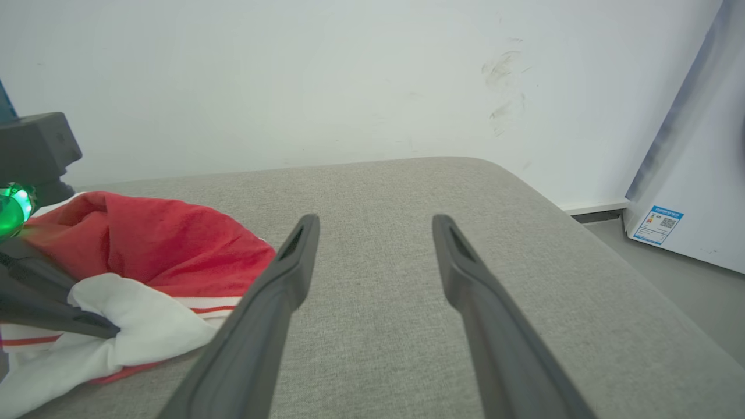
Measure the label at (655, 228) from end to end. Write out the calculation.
Real size ≈ 10.4 cm
Edge pixels: (646, 241), (669, 210)
Size in the image = √((669 - 646)² + (241 - 210)²) = 39 px
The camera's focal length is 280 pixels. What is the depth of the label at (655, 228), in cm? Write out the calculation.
Distance = focal length · real size / size in the image = 280 · 10.4 / 39 = 74.7 cm
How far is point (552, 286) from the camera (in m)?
0.246
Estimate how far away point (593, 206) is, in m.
0.847
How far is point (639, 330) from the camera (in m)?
0.212
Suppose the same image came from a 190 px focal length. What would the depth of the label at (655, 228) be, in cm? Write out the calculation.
Distance = focal length · real size / size in the image = 190 · 10.4 / 39 = 50.7 cm
